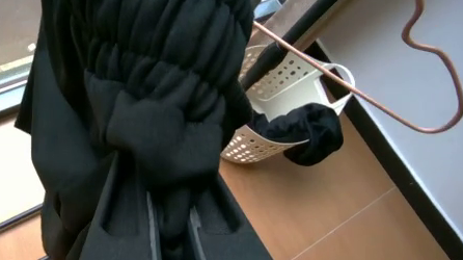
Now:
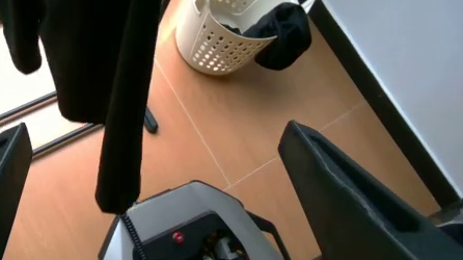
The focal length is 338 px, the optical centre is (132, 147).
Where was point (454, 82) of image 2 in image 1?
out of view
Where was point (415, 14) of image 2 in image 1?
[447, 109]
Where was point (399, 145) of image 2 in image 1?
[434, 234]
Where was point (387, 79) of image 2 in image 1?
[418, 167]
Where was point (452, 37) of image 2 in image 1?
out of view
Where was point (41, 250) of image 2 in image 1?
out of view
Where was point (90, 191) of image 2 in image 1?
out of view
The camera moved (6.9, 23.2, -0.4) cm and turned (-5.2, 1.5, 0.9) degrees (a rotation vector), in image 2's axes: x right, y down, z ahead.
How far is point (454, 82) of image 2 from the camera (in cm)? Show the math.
Same point in image 1: out of view, so can't triangulate
Estimated depth ≈ 124.6 cm
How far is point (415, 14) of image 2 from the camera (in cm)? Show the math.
Same point in image 1: (447, 109)
Lens distortion: too large to triangulate
Estimated depth ≈ 126.2 cm
